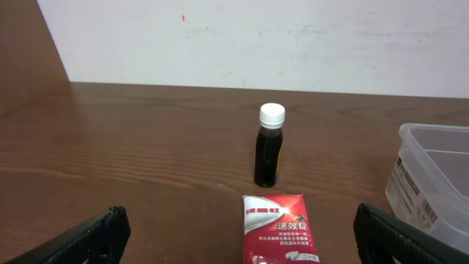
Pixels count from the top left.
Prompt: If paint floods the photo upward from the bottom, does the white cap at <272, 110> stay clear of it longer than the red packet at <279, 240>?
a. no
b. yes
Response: b. yes

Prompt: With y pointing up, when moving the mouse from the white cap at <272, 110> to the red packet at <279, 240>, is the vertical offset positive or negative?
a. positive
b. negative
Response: b. negative

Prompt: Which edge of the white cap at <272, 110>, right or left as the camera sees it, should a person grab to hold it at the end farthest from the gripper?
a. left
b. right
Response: b. right

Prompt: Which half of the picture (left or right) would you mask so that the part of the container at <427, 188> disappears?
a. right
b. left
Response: a. right

